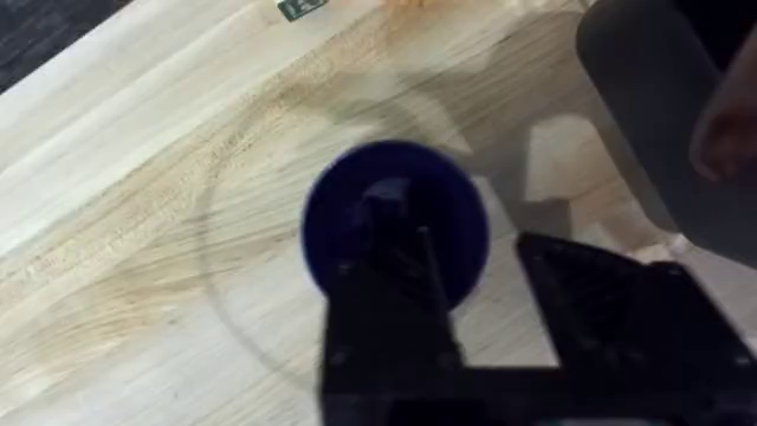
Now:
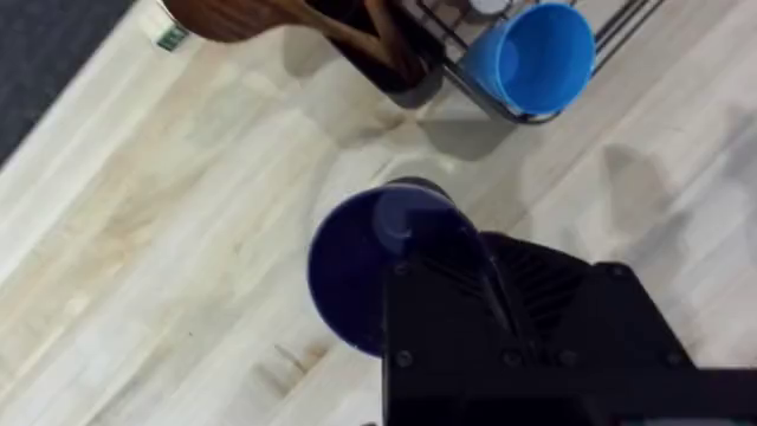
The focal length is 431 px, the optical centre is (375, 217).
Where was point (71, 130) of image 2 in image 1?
[81, 103]
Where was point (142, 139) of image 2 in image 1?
[203, 152]
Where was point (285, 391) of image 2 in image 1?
out of view
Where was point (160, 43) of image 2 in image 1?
[283, 4]
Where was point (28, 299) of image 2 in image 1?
out of view
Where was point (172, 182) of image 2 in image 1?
[237, 236]
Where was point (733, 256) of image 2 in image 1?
out of view
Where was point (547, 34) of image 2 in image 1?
out of view
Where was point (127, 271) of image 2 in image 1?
[127, 356]
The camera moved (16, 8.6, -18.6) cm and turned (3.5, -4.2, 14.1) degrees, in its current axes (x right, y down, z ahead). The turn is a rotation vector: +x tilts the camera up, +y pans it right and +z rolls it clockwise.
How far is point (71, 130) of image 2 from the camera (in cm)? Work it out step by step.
Same point in image 1: (81, 103)
Lens distortion: small
Corrected for the turn = (81, 103) rotated by (-3.5, 4.2, -14.1) degrees = (113, 202)
Disparity in y = 202 - 130 = 72 px
Pixels from centre = 202 - 217 = -15 px
Depth = (focal length * move down - pixels from centre * move ahead) / disparity = (431 * 8.6 - (-15) * (-18.6)) / 72 = (3706.6 - 279) / 72 = 3427.6 / 72 = 47.6 cm
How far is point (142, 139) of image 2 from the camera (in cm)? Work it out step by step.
Same point in image 1: (203, 152)
Lens distortion: small
Corrected for the turn = (203, 152) rotated by (-3.5, 4.2, -14.1) degrees = (232, 218)
Disparity in x = 232 - 142 = 90 px
Pixels from centre = 232 - 375 = -143 px
Depth = (focal length * move right - pixels from centre * move ahead) / disparity = (431 * 16 - (-143) * (-18.6)) / 90 = (6896 - 2659.8) / 90 = 4236.2 / 90 = 47.1 cm
